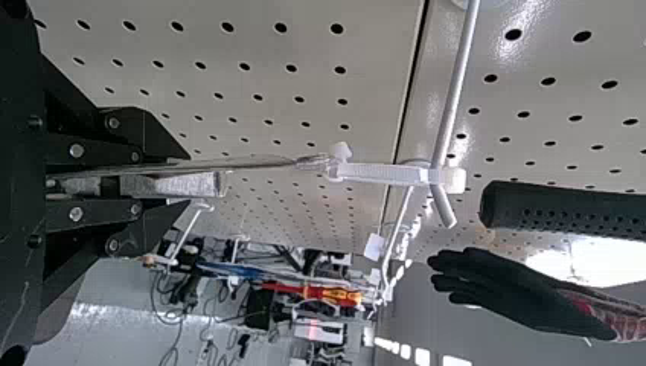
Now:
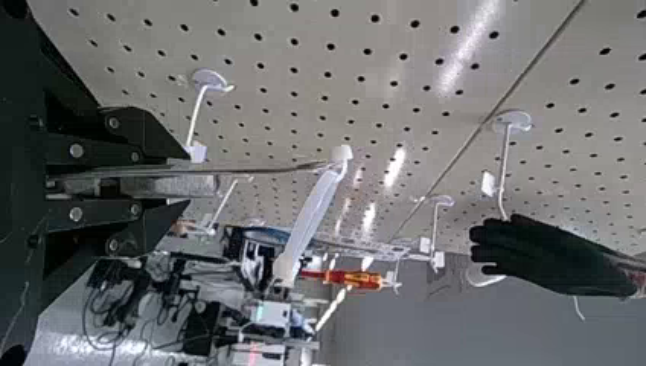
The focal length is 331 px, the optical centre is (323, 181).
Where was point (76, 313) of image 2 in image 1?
[145, 292]
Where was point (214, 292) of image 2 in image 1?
[267, 272]
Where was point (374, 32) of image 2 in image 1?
[227, 105]
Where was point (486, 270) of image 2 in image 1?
[455, 299]
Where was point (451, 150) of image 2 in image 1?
[377, 190]
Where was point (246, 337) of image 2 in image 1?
[299, 315]
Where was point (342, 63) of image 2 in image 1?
[218, 128]
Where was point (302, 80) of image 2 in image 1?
[196, 141]
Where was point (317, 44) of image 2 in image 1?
[186, 116]
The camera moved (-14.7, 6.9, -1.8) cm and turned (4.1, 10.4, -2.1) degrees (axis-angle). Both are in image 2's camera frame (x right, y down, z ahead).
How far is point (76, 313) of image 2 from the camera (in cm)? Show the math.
Match in image 1: (145, 292)
Lens distortion: small
Without the rotation = (145, 292) rotated by (-4.1, -10.4, 2.1) degrees = (46, 327)
Parallax in x = 46 − 76 = -30 px
Pixels from centre = 46 − 323 = -277 px
Depth = (focal length × move right − pixels from centre × move ahead) / parallax = (331 × (-14.7) − (-277) × (-1.8)) / (-30) = (-4865.7 − 498.6) / (-30) = -5364.3 / (-30) = 178.8 cm
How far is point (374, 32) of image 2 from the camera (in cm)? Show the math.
Match in image 1: (227, 105)
Lens distortion: small
Without the rotation = (227, 105) rotated by (-4.1, -10.4, 2.1) degrees = (162, 120)
Parallax in x = 162 − 374 = -212 px
Pixels from centre = 162 − 323 = -161 px
Depth = (focal length × move right − pixels from centre × move ahead) / parallax = (331 × (-14.7) − (-161) × (-1.8)) / (-212) = (-4865.7 − 289.8) / (-212) = -5155.5 / (-212) = 24.3 cm
